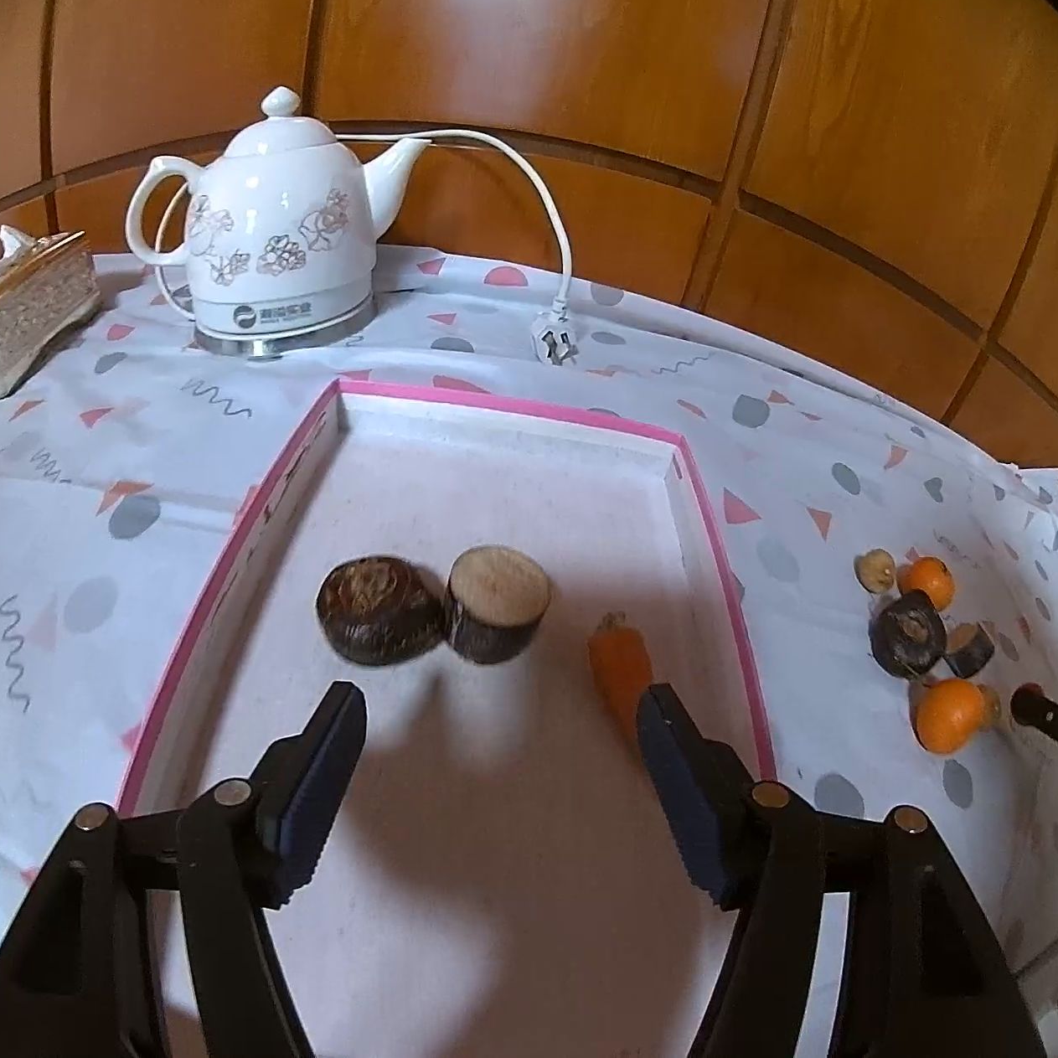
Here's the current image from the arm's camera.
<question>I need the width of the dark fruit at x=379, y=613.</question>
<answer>0.039 m</answer>
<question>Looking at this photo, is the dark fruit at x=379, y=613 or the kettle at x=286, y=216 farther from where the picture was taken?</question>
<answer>the kettle</answer>
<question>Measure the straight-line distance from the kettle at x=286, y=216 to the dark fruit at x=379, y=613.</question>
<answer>0.272 m</answer>
